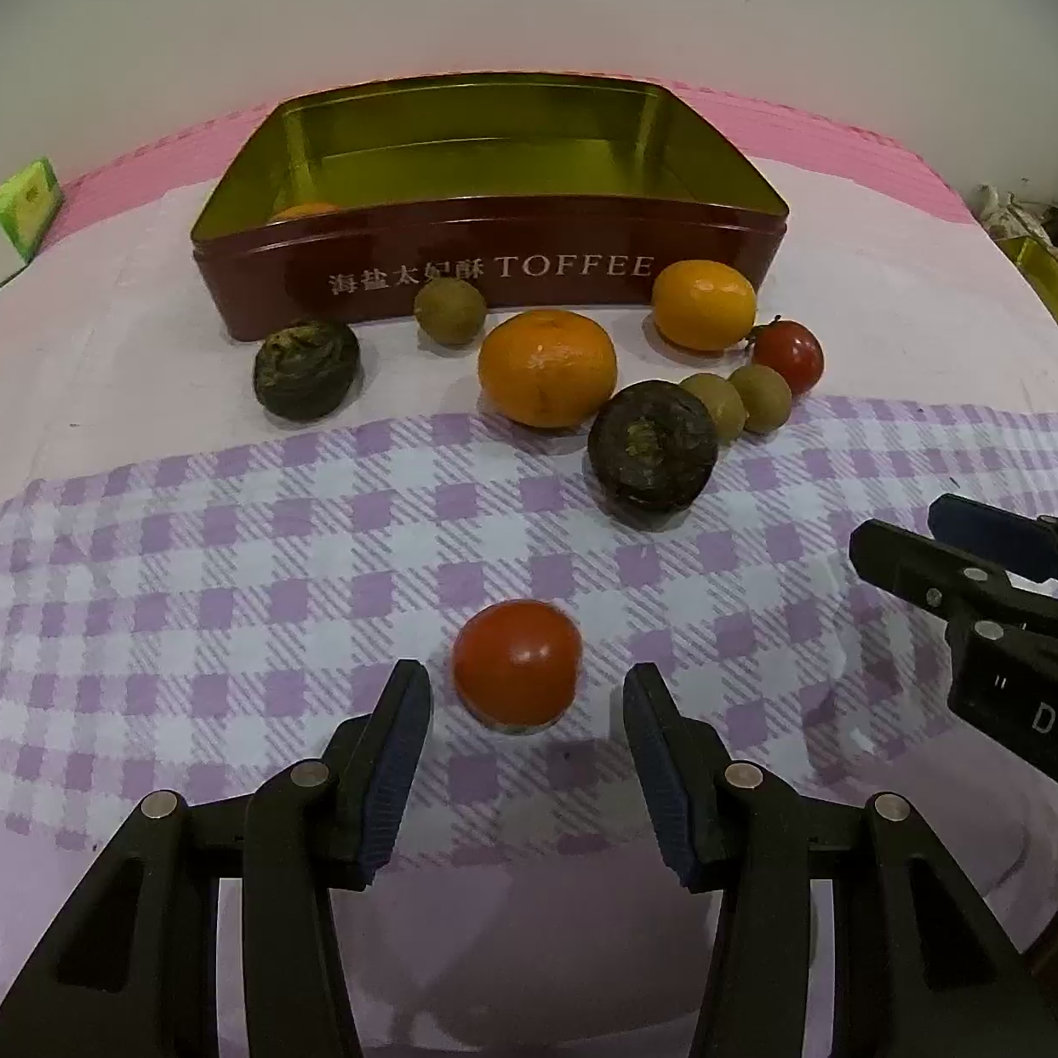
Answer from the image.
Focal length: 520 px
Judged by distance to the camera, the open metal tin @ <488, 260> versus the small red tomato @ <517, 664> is farther.
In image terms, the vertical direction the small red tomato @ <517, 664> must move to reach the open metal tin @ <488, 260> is up.
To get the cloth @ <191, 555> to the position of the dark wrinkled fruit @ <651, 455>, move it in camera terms 14.1 centimetres to the right, 2.8 centimetres up and 0.2 centimetres back.
